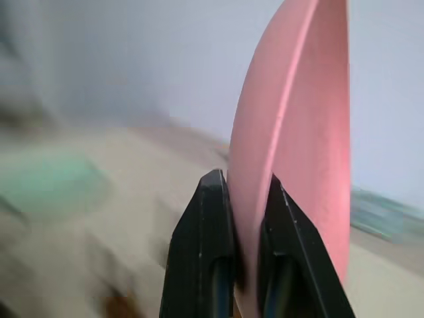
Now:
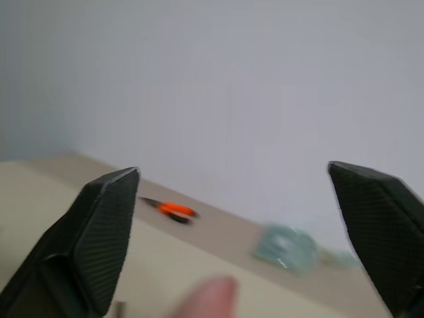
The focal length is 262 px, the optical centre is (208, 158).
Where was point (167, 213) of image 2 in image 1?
hidden
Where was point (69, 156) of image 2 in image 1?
[154, 127]
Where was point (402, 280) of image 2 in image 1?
on the gripper
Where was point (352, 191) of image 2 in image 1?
on the gripper
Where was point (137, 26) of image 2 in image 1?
out of view
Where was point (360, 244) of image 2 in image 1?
on the gripper
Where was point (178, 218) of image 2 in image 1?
hidden
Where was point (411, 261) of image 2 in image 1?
on the gripper
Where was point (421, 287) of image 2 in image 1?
on the gripper
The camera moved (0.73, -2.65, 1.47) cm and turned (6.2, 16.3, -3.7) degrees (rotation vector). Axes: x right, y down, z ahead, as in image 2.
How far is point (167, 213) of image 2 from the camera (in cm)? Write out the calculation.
Match in image 1: hidden, so can't triangulate
Depth by eye ≈ 63.8 cm
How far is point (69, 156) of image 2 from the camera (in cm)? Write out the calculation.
Match in image 1: (154, 127)
Lens distortion: small
With the camera's turn undone = (154, 127) rotated by (-6.2, -16.3, 3.7) degrees = (71, 148)
Parallax in y = 148 − 156 = -8 px, too small to triangulate
Depth by eye ≈ 89.9 cm
